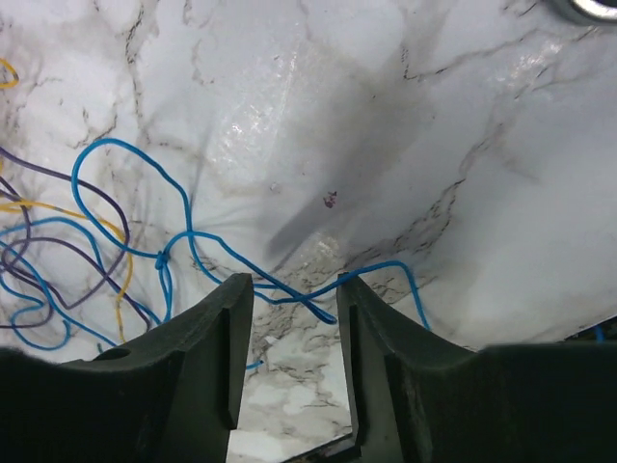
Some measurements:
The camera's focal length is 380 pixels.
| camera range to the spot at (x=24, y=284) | 21 cm |
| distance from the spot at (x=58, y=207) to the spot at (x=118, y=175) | 4 cm |
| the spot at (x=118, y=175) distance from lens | 16 cm |
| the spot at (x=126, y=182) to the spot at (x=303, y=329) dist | 10 cm |
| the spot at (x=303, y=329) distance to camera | 18 cm |
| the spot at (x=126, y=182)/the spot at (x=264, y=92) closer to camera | the spot at (x=264, y=92) |
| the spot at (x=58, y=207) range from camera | 18 cm |
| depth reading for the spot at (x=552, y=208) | 13 cm |
